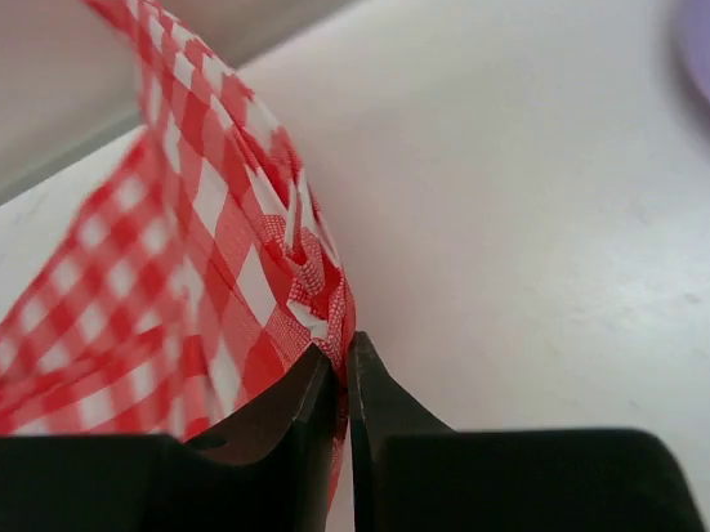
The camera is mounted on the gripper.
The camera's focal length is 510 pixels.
Estimate the camera's range to the surface at (660, 293). I need it in cm. No need to be exact. Approx. 25 cm
camera to the surface at (693, 269) distance pls
I need it in cm. No need to be exact. Approx. 25 cm
Tell me how far into the scene the surface at (505, 205) sits, measured from the camera. I need it in cm. No need to be exact. Approx. 30 cm
is the surface at (590, 367) more distant from the lens than the surface at (107, 381) No
